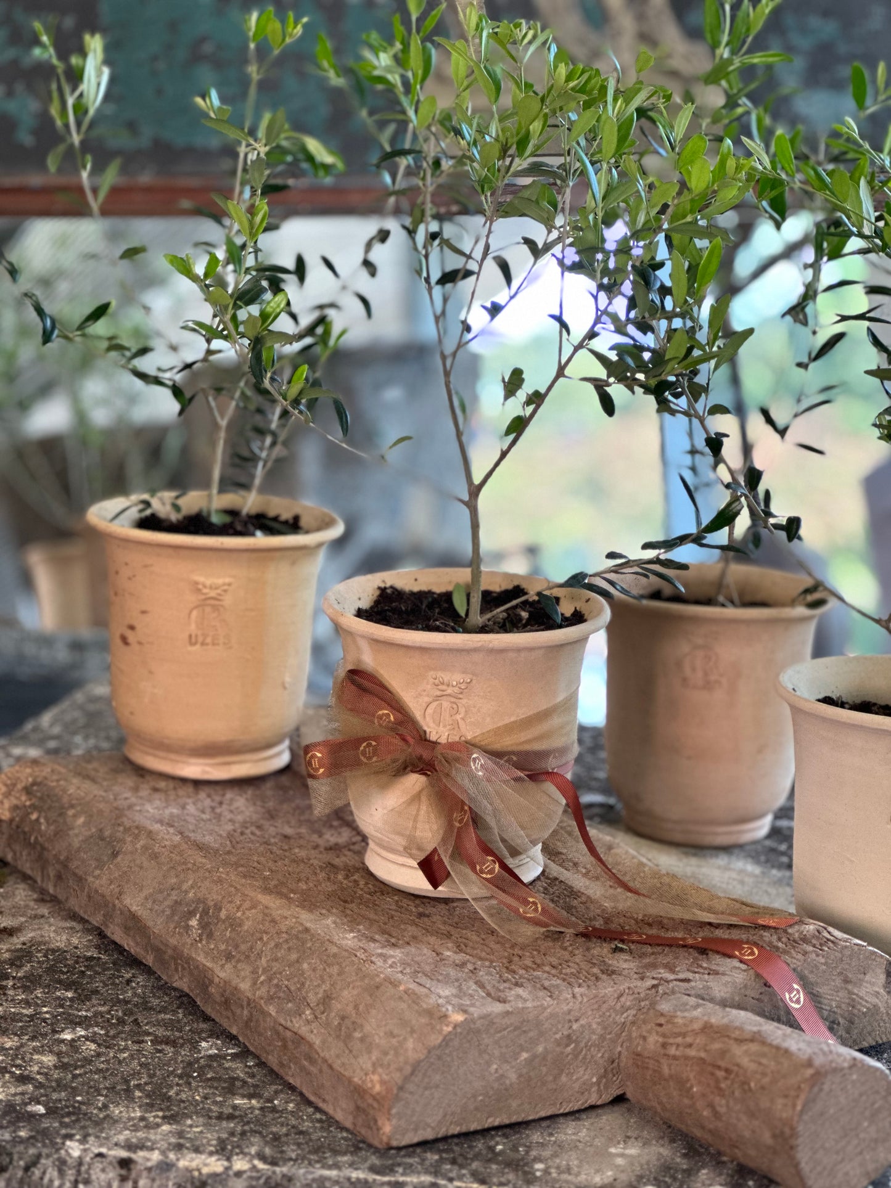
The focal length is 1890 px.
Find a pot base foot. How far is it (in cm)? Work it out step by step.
Location: (448, 890)
Endpoints: (372, 873), (543, 868)
Size in the image = sqrt((543 - 372)^2 + (873 - 868)^2) = 171 px
Actual size ≈ 9.4 cm
Distance from the camera = focal length * actual size / size in the image = 1890 * 9.4 / 171 = 103.9 cm
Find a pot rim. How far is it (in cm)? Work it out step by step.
Location: (465, 639)
Endpoints: (322, 608), (607, 620)
Size in the image = sqrt((607 - 322)^2 + (620 - 608)^2) = 285 px
Actual size ≈ 14.9 cm
Distance from the camera = focal length * actual size / size in the image = 1890 * 14.9 / 285 = 98.8 cm
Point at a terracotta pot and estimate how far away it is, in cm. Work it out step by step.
Location: (455, 688)
Endpoints: (381, 878), (500, 574)
Size in the image = sqrt((500 - 381)^2 + (878 - 574)^2) = 326 px
Actual size ≈ 17.2 cm
Distance from the camera = focal length * actual size / size in the image = 1890 * 17.2 / 326 = 99.7 cm
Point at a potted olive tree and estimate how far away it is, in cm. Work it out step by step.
Location: (215, 538)
Endpoints: (221, 776), (245, 21)
Size in the image = sqrt((245 - 221)^2 + (776 - 21)^2) = 755 px
Actual size ≈ 46.6 cm
Distance from the camera = focal length * actual size / size in the image = 1890 * 46.6 / 755 = 116.7 cm
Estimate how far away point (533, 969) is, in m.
0.944
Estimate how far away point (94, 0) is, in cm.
141.2
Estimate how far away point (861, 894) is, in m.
0.992
